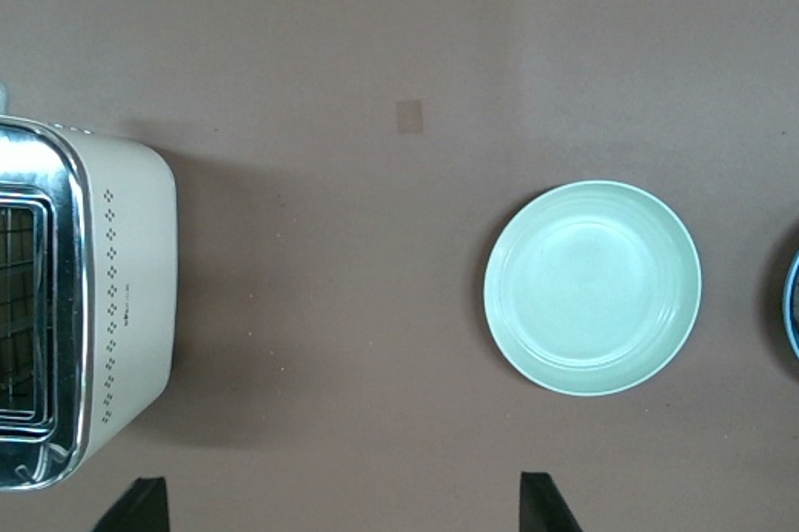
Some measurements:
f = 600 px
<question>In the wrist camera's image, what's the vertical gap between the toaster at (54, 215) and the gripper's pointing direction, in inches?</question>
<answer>2.9 inches up</answer>
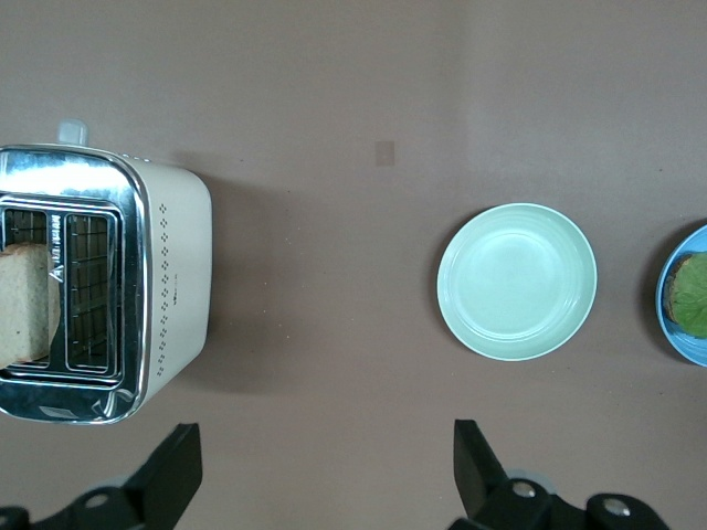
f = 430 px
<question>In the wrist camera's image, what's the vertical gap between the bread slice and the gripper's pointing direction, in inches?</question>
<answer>0.4 inches up</answer>
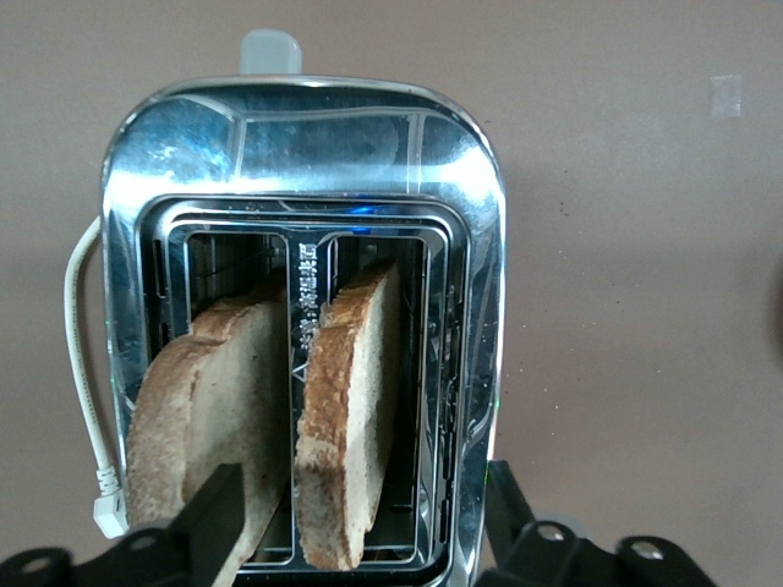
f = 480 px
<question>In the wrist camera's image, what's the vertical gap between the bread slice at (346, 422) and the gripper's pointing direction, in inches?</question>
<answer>1.0 inches up</answer>
